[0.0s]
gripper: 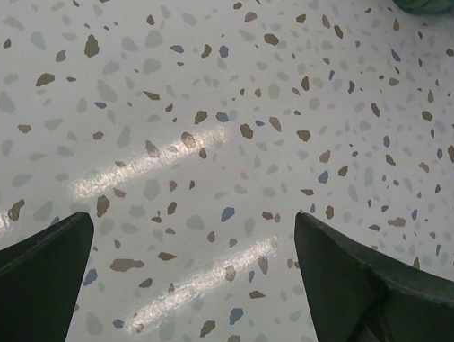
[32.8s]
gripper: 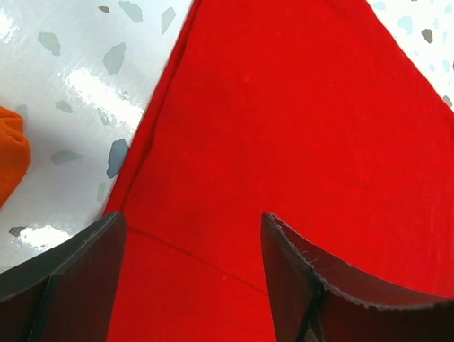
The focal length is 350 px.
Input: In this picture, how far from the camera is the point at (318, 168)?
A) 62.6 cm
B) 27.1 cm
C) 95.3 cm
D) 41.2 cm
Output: B
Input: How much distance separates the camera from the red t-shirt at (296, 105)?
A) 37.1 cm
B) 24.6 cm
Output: B
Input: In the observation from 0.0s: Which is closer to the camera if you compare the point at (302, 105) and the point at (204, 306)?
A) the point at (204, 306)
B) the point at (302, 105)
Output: A
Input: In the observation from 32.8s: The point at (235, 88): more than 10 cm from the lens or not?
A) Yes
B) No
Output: A
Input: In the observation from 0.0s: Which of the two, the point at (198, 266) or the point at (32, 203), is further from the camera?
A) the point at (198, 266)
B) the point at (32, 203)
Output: A
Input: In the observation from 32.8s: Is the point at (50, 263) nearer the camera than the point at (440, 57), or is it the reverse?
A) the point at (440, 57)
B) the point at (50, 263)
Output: B
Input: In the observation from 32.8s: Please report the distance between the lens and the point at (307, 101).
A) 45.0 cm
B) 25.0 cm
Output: B
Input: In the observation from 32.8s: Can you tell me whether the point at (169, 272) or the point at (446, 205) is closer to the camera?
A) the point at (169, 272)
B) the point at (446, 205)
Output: A
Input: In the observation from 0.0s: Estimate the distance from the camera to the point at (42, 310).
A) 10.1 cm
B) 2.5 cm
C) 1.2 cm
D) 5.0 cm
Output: A
